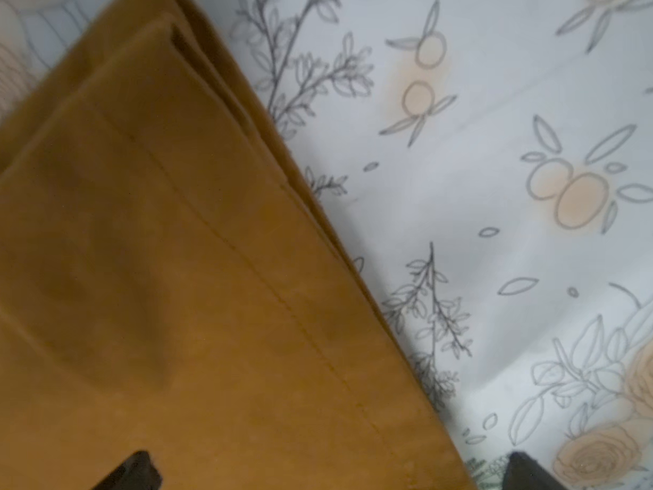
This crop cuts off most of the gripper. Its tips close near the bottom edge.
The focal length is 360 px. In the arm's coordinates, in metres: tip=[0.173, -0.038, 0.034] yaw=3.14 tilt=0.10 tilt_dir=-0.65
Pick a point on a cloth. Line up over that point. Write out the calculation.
Cloth: pixel (111, 295)
Going straight down, the gripper lands at: (335, 409)
Gap right in the image ≈ -0.063 m
Gap up in the image ≈ 0.038 m
Image right, in the arm's axes = (cos(yaw), sin(yaw)) = (cos(3.14), sin(3.14)) = (-1.000, 0.002)
Image up, in the arm's axes = (-sin(yaw), cos(yaw)) = (-0.002, -1.000)
Move = gap right × image right + gap up × image up = -0.063 × (-1.000, 0.002) + 0.038 × (-0.002, -1.000) = (0.063, -0.038) m
Target = tip + move = (0.173, -0.038) + (0.063, -0.038) = (0.236, -0.076) m
Distance to move = √(0.063² + (-0.038)²) = 0.074 m
Already lined up (within 0.02 m)? 0.074 ≥ 0.02, so no
